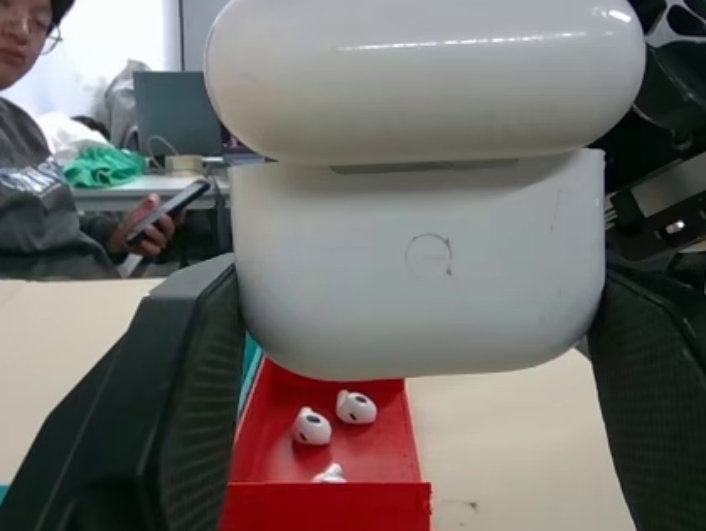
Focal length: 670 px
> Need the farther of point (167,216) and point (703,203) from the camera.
It would be point (167,216).
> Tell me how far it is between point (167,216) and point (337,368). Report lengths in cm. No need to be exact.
The distance is about 105 centimeters.
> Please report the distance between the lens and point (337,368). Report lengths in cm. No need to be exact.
Roughly 9 centimeters from the viewpoint.
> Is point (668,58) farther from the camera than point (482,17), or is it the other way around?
The more distant is point (668,58).
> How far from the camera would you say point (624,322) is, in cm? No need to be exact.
Point (624,322) sits about 8 centimeters away.
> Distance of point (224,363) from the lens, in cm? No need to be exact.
8 centimeters.
